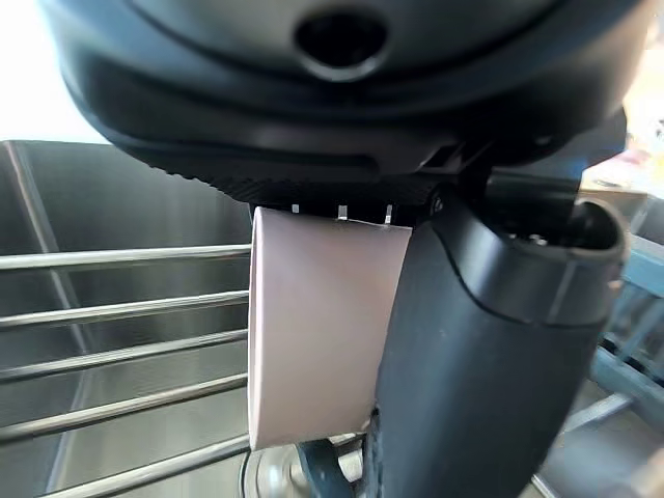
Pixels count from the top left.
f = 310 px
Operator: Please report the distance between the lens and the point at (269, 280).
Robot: 10 cm
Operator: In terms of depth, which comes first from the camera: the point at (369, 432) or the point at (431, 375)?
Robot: the point at (431, 375)
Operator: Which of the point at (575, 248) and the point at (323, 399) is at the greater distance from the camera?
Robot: the point at (323, 399)
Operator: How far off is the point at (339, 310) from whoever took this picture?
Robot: 10 cm
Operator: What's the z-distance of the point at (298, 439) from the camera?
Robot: 12 cm
